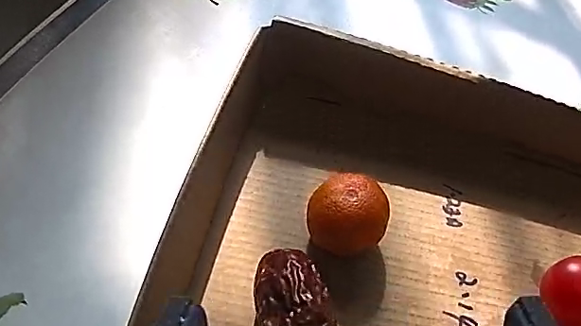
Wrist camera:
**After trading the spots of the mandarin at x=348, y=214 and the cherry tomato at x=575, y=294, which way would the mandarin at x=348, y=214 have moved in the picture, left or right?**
right

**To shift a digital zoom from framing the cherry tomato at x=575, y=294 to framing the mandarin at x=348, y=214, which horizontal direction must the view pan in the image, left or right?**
left

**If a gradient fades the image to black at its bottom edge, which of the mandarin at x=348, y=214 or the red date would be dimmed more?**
the red date

